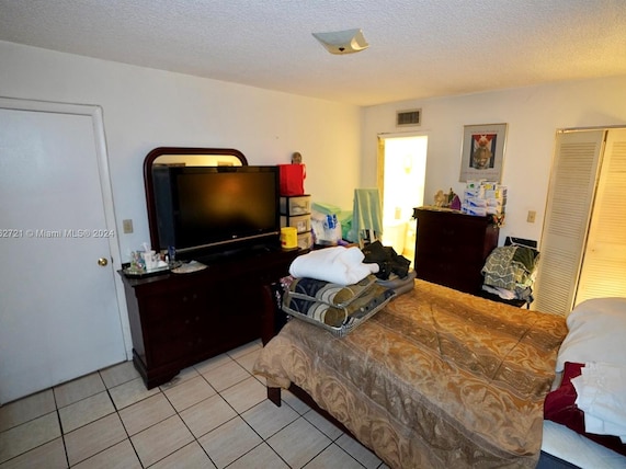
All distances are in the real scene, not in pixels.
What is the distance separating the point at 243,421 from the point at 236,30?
2.29 m

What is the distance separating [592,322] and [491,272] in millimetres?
1440

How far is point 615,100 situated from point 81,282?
4272 mm

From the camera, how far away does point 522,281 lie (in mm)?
2692

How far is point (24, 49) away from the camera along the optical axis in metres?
1.95

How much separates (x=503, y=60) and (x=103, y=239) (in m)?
3.12

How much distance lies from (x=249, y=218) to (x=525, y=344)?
7.21 ft

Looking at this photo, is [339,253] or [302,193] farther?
[302,193]

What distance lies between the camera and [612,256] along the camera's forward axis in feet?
8.27

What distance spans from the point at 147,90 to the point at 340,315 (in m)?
2.18

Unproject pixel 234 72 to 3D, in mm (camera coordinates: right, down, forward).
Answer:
(-612, -1267, 2476)

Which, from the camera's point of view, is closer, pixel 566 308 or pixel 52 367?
pixel 52 367

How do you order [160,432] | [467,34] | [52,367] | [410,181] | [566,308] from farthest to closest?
[410,181] > [566,308] > [52,367] > [160,432] > [467,34]

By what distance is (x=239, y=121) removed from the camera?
290 centimetres

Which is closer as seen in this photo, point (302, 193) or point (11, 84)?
point (11, 84)

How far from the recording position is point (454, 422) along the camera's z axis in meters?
1.15

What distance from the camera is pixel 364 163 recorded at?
13.5 ft

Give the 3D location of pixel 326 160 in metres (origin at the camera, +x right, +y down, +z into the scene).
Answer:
(0.16, -0.88, 3.71)

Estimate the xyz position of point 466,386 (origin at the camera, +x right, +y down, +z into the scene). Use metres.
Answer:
(0.62, 0.61, 1.23)

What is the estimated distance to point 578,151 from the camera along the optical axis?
257cm

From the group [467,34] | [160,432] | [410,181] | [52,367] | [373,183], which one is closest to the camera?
[467,34]

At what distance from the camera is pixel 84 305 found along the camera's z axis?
2396 mm

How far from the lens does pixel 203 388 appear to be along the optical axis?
232 cm
